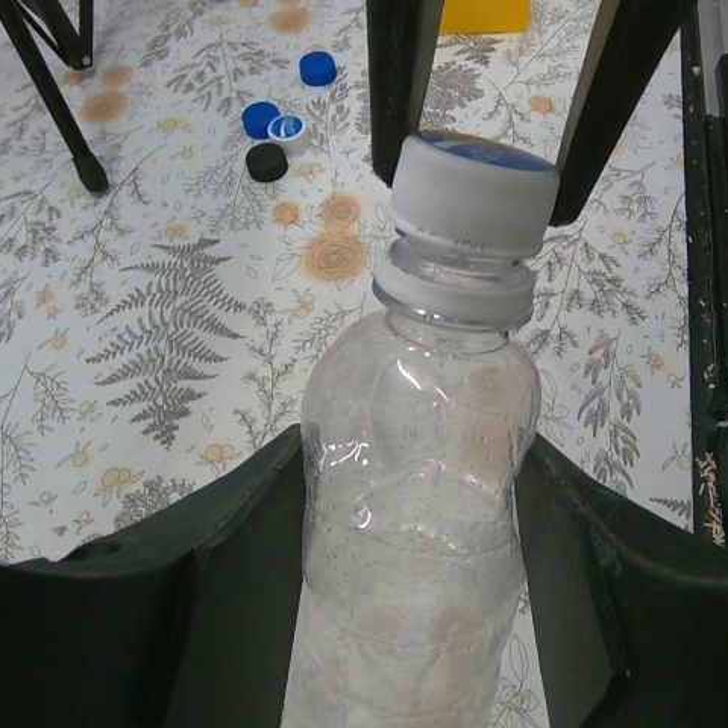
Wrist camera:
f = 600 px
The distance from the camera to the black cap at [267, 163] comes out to 43.9 cm.
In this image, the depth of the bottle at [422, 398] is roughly 11.4 cm.
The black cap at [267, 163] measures 3.0 cm across.
